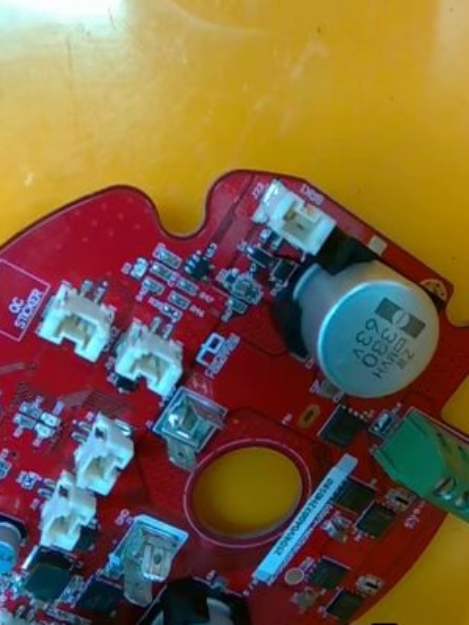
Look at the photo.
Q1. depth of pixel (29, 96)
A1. Close to 9.0 cm.

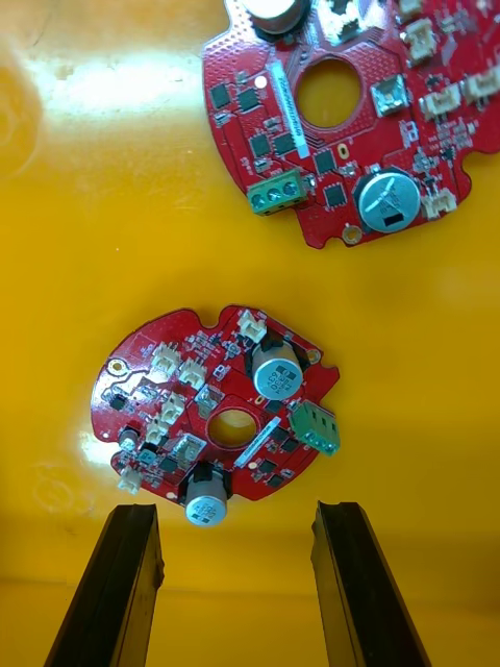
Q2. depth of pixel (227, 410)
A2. Close to 15.6 cm.

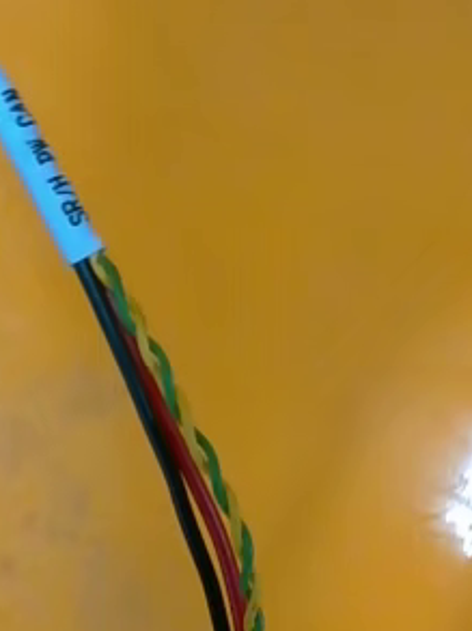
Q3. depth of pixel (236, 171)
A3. Close to 13.5 cm.

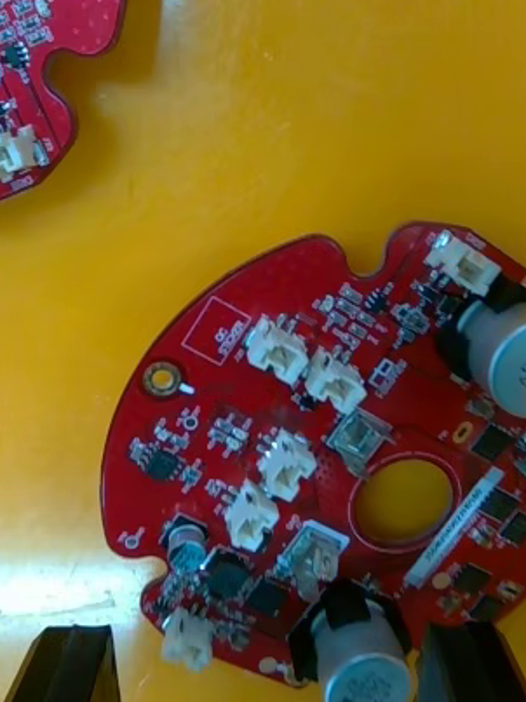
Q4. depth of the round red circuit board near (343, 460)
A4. Close to 11.6 cm.

